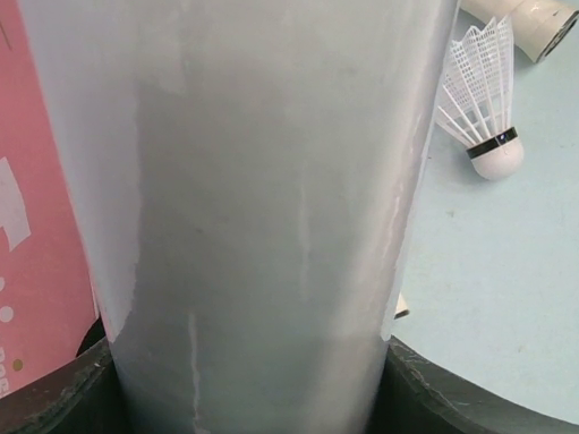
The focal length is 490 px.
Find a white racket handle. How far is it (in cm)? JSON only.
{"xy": [534, 39], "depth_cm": 26.3}
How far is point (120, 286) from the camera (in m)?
0.077
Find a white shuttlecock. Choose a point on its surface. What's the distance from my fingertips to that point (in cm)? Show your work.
Where the fingertips would meet: at (253, 330), depth ≈ 14.9 cm
White shuttlecock: at (474, 105), depth ≈ 25.7 cm
Forward = object depth - fingertip depth = 25.7 - 14.9 = 10.8 cm
Right of the fingertips ≈ 11.6 cm
Down from the fingertips ≈ -10.6 cm
Distance = sqrt(forward^2 + right^2 + down^2) = sqrt(10.8^2 + 11.6^2 + (-10.6)^2) = 19.1 cm
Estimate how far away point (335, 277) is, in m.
0.073
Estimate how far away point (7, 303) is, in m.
0.356
